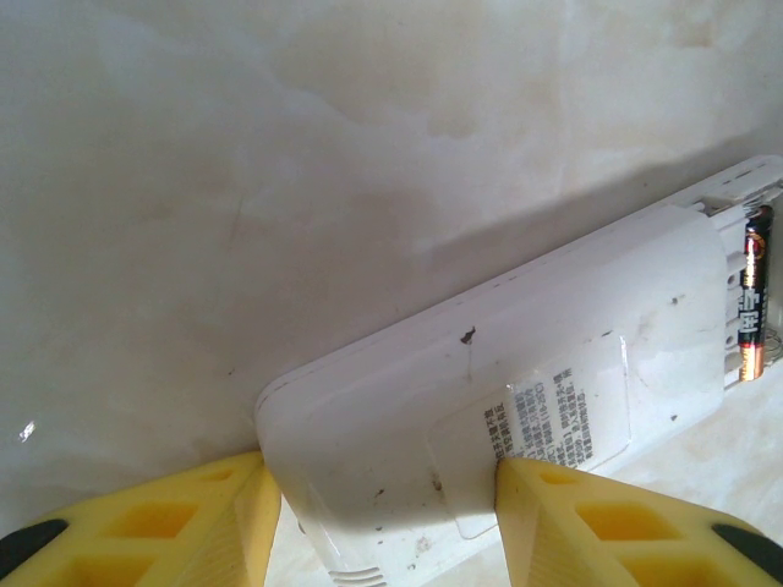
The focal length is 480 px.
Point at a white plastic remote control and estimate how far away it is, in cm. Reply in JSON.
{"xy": [488, 355], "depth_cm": 8.1}
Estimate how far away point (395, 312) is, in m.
0.090
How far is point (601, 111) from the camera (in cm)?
9.2
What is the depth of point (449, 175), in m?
0.085
